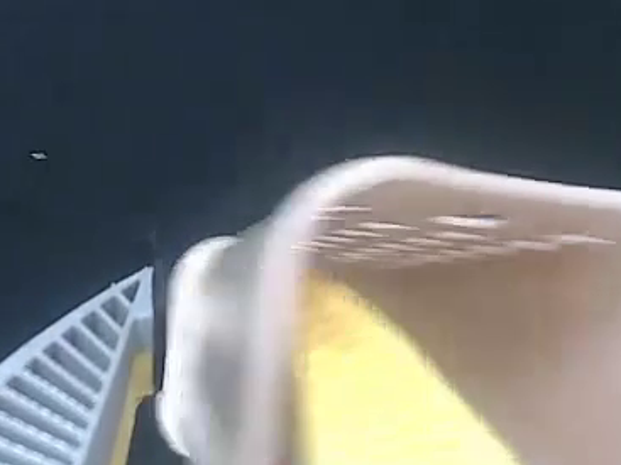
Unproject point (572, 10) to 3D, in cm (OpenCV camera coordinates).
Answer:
(10.0, -8.5, 30.1)

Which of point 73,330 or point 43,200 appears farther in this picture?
point 43,200

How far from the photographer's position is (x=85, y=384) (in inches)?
4.10

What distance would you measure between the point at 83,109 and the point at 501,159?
151 millimetres

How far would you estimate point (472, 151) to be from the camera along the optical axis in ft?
0.934

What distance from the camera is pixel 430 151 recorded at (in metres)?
0.281

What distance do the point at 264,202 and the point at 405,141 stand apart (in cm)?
5.6

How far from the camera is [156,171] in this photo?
0.257 metres

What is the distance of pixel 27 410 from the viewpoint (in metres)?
0.097

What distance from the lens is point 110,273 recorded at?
25.0 centimetres

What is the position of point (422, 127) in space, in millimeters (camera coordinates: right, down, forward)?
(40, -38, 282)

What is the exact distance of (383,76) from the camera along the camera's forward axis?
0.281 m

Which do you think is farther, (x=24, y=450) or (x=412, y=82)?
(x=412, y=82)

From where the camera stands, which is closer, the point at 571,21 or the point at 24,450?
the point at 24,450

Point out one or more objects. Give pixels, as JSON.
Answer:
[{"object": "basket", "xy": [535, 291]}]

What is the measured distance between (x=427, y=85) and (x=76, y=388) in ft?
0.688

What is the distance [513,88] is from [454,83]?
23mm

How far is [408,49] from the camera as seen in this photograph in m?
0.284
